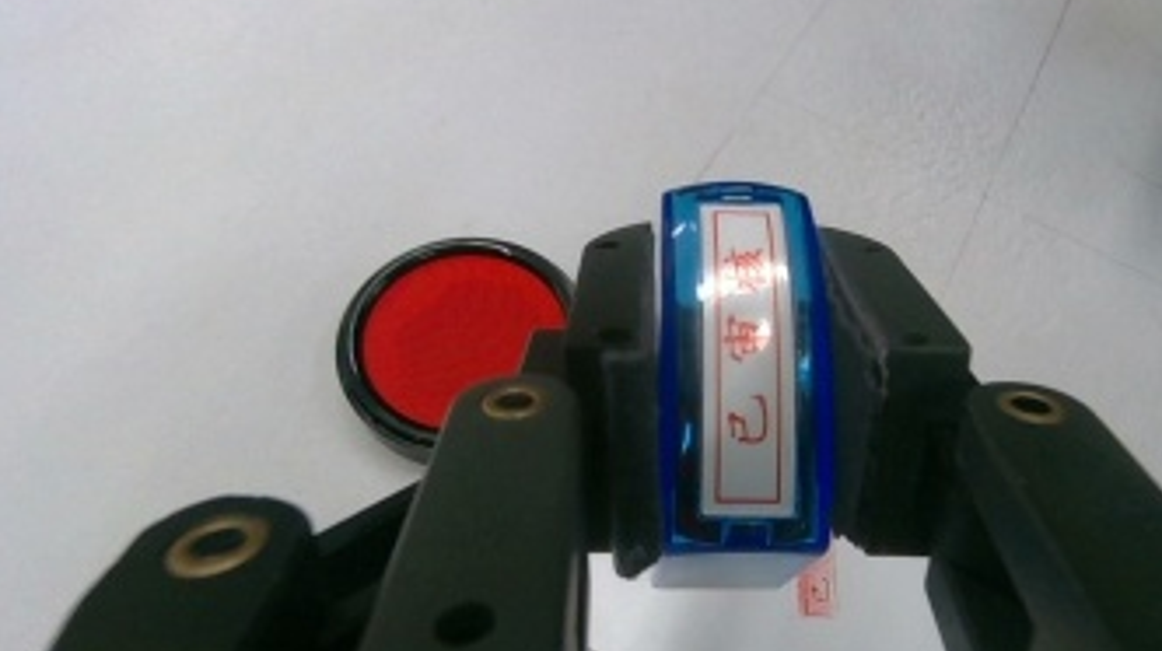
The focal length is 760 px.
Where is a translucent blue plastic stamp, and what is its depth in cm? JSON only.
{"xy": [743, 295], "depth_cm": 8.5}
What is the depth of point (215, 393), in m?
0.205
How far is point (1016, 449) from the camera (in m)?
0.071
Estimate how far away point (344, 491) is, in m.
0.198
